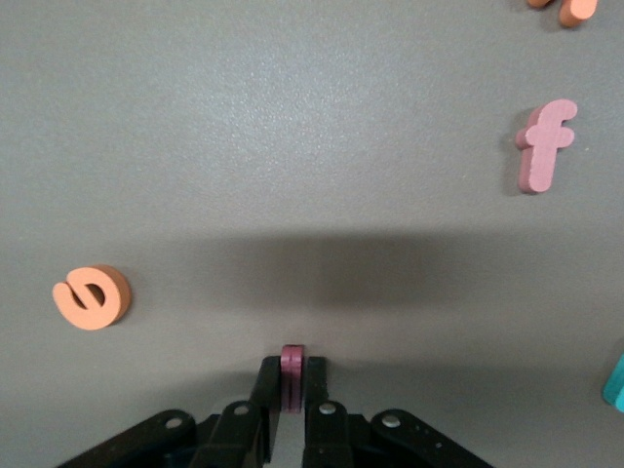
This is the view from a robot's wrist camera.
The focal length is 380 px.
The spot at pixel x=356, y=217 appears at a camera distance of 148 mm.
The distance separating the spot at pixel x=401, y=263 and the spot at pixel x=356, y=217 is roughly 26 mm.
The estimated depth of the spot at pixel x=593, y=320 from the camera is 151 mm.
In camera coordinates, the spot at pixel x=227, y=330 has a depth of 155 mm.
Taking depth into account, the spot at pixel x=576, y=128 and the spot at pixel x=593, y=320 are 76 mm apart.
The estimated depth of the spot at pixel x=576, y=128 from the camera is 141 mm.
